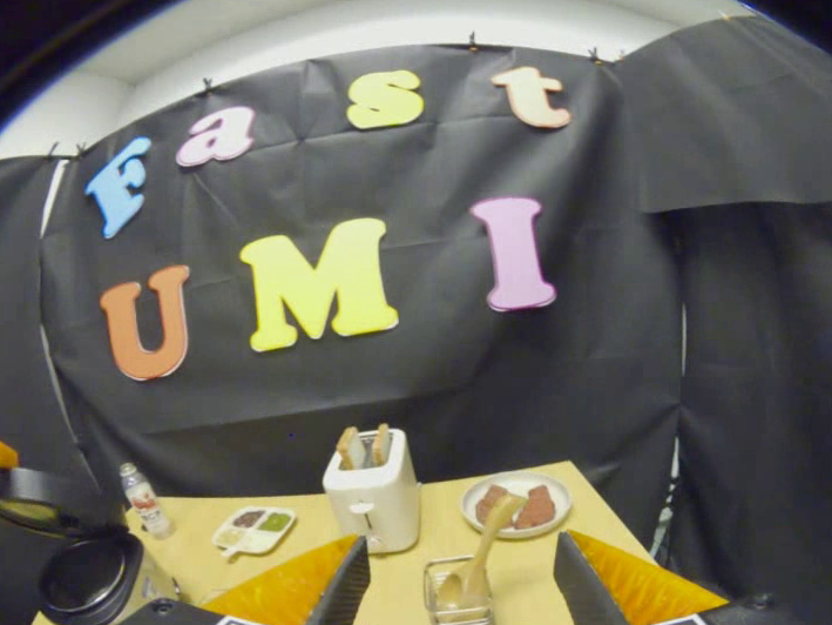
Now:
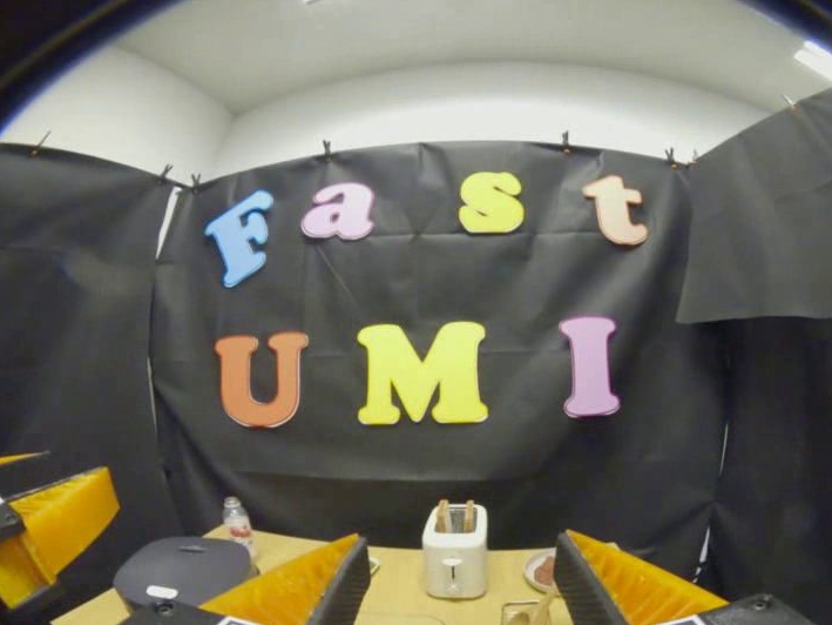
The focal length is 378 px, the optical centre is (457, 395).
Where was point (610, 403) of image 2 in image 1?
[544, 293]
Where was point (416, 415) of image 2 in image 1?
[314, 331]
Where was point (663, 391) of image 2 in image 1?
[606, 279]
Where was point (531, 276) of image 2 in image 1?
[435, 164]
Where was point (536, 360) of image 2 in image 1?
[449, 250]
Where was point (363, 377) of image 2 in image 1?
[250, 298]
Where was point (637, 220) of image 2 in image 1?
[558, 105]
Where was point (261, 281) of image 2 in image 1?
[139, 223]
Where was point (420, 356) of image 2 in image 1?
[312, 263]
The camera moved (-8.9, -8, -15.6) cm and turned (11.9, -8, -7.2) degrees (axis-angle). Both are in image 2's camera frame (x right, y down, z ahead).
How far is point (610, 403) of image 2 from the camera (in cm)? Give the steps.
Same point in image 1: (544, 293)
Lens distortion: too large to triangulate
Depth by eye ≈ 102.3 cm
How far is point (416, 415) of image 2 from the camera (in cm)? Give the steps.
Same point in image 1: (314, 331)
Lens distortion: too large to triangulate
Depth by eye ≈ 104.6 cm
